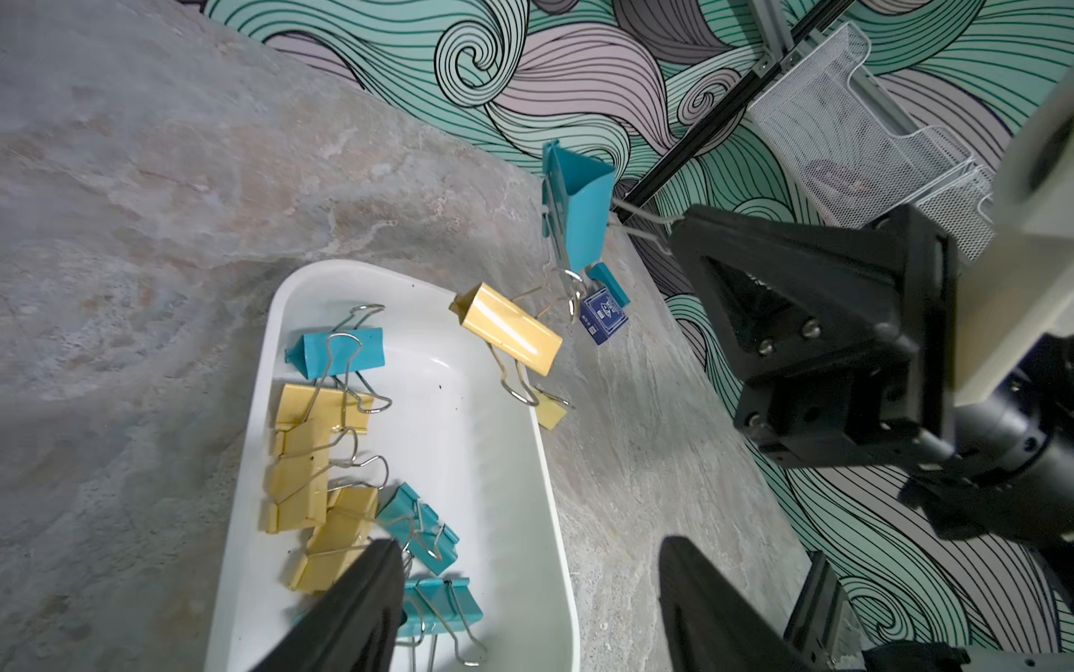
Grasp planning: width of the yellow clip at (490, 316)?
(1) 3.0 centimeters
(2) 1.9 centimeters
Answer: 2
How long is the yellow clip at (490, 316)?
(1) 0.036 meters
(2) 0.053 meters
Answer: 2
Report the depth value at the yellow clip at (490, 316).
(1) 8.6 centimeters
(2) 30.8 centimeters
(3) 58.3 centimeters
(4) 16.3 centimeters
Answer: 4
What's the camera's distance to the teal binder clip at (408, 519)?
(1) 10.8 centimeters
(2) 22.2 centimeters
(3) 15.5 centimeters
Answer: 2
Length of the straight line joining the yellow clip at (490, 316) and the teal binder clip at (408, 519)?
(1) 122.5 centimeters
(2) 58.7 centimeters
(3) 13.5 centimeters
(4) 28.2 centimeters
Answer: 3
